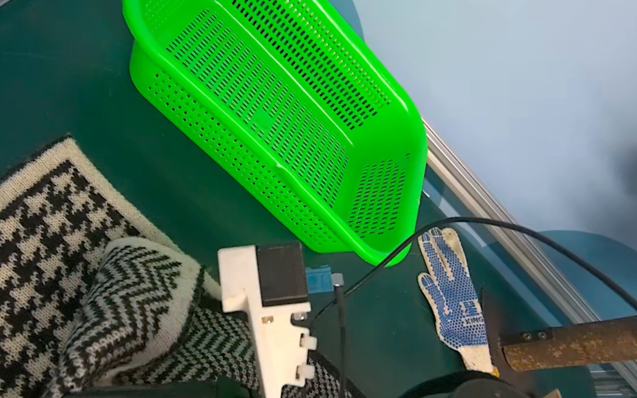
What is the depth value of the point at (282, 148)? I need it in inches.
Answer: ~19.3 in
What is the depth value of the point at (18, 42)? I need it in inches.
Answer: ~12.3 in
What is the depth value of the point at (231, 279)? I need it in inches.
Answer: ~7.3 in
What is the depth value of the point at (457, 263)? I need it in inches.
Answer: ~25.6 in
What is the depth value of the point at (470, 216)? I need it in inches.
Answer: ~27.7 in
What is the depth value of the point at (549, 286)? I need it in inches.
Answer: ~29.3 in
